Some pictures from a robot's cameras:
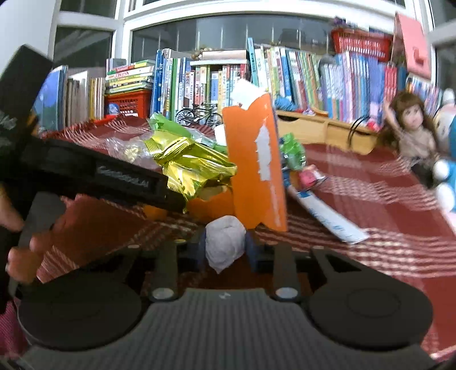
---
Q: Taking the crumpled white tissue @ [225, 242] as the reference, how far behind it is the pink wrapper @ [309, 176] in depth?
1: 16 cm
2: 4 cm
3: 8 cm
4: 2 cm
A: 1
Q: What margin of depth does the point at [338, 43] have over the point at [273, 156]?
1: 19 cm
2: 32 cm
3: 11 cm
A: 2
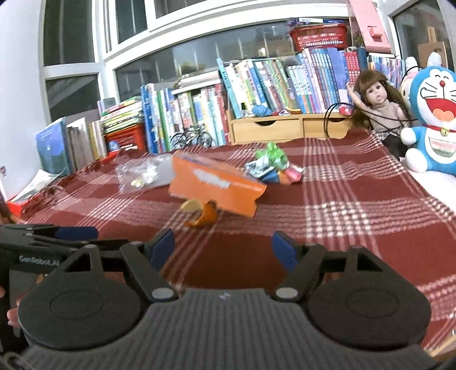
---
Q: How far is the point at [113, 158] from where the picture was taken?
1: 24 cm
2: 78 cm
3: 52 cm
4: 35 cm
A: 2
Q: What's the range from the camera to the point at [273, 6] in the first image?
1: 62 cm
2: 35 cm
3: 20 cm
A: 1
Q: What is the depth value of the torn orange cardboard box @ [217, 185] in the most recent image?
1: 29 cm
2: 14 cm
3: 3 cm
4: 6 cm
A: 1
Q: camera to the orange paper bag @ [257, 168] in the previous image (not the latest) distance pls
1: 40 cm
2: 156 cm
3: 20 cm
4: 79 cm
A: 3
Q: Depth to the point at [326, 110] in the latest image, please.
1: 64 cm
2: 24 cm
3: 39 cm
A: 1
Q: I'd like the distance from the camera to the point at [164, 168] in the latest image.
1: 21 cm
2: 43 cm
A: 2
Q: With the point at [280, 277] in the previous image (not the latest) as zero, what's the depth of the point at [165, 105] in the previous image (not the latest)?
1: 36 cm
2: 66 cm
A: 2
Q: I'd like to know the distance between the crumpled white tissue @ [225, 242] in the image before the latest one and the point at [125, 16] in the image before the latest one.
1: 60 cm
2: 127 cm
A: 2
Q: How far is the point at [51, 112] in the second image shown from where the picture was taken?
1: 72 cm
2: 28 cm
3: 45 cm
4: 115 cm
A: 1
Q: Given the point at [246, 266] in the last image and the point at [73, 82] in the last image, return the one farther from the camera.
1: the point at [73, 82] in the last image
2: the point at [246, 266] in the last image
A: 1
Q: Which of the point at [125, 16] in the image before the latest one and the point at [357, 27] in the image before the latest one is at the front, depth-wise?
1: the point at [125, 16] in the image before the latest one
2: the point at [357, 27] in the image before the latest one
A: 2
